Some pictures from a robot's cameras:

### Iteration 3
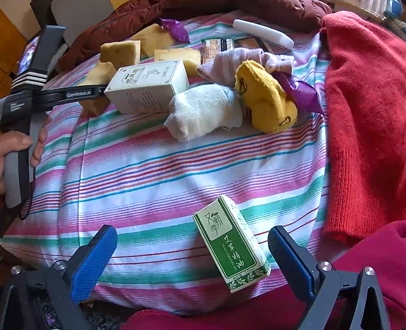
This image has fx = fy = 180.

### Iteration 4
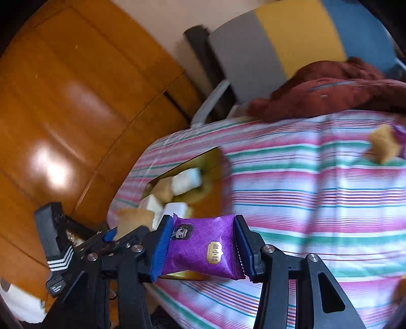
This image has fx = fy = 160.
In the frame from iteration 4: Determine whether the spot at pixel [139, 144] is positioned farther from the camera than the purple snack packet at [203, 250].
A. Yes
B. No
A
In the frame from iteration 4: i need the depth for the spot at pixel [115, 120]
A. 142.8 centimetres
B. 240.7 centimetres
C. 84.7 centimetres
C
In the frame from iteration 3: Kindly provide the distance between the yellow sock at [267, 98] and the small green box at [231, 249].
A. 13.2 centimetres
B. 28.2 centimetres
A
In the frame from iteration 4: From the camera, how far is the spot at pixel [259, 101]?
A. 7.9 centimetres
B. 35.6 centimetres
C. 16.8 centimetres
B
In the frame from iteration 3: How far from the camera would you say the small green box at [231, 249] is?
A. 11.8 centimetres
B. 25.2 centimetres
A
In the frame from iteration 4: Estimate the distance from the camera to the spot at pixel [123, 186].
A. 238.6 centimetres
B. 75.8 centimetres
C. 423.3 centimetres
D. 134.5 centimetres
B
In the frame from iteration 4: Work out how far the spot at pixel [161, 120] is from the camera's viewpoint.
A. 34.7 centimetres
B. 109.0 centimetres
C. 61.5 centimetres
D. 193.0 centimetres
B
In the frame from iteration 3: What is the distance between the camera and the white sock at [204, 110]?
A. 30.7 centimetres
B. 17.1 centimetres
B
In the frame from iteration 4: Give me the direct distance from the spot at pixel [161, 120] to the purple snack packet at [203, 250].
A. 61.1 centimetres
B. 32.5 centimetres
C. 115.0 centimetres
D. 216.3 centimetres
C
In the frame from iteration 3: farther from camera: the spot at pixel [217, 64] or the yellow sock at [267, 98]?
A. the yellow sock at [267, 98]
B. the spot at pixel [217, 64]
B
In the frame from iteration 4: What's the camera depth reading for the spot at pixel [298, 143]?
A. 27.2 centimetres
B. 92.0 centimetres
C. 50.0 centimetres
A
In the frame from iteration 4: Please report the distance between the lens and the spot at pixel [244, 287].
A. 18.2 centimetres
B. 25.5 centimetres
A
